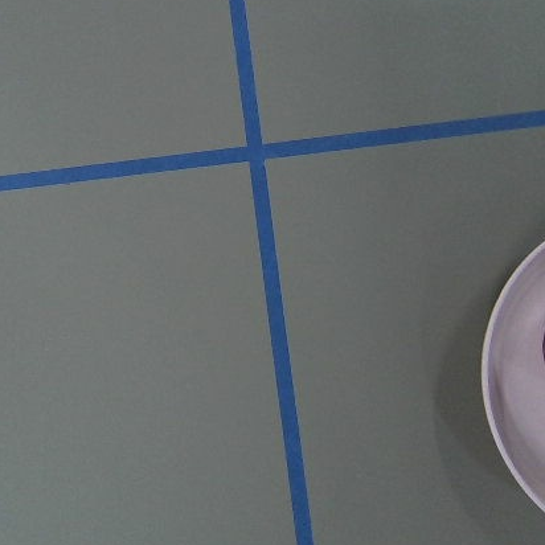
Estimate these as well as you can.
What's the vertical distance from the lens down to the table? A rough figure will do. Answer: The camera is at 0.39m.
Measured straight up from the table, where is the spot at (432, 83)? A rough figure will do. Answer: It's 0.00m up.
